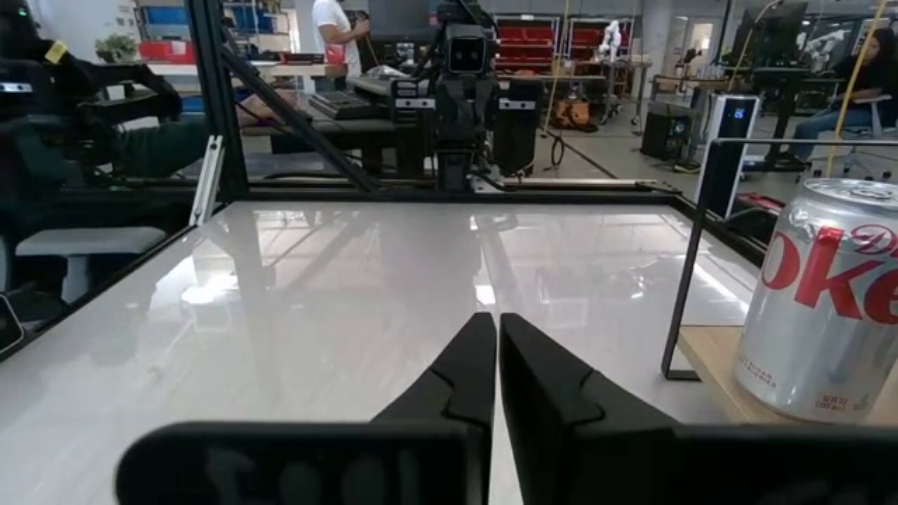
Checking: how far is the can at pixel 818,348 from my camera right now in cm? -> 22.7
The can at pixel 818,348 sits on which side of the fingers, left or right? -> right
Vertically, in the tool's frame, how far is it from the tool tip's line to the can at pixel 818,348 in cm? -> 6.9 down
